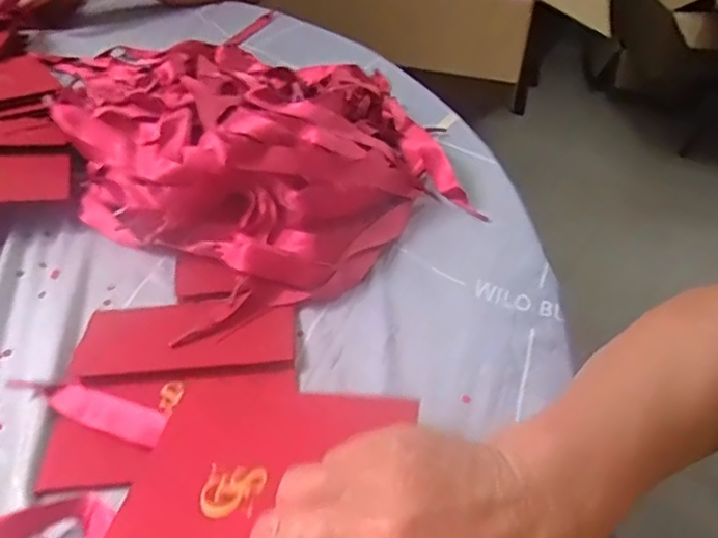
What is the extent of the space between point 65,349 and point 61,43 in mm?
598

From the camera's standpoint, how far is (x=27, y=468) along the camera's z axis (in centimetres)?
33.4

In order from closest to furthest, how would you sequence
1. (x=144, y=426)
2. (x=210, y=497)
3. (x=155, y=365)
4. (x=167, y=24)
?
(x=210, y=497) < (x=144, y=426) < (x=155, y=365) < (x=167, y=24)

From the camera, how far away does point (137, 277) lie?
1.510 ft

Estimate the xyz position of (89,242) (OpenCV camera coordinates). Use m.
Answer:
(-0.216, -0.021, 0.487)

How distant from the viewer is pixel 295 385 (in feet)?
1.206

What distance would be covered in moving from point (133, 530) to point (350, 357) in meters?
0.167

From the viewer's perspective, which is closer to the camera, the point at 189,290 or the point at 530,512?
the point at 530,512

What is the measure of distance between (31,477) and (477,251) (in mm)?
340

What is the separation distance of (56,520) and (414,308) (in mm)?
251

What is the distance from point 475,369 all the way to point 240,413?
15.5 centimetres

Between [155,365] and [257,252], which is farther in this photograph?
[257,252]

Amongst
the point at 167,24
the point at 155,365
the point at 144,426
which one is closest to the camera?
the point at 144,426

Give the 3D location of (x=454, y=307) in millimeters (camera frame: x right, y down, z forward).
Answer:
(71, 28, 433)

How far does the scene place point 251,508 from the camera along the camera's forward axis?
28.5cm

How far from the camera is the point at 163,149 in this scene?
0.481 m

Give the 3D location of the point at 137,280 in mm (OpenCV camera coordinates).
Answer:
(-168, 9, 458)

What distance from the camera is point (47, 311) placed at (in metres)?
0.435

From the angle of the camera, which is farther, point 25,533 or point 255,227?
point 255,227

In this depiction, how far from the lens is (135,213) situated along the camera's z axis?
48.3 cm

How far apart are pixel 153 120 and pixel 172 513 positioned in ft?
1.099

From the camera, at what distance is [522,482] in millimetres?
226

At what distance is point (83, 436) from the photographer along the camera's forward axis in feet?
1.122
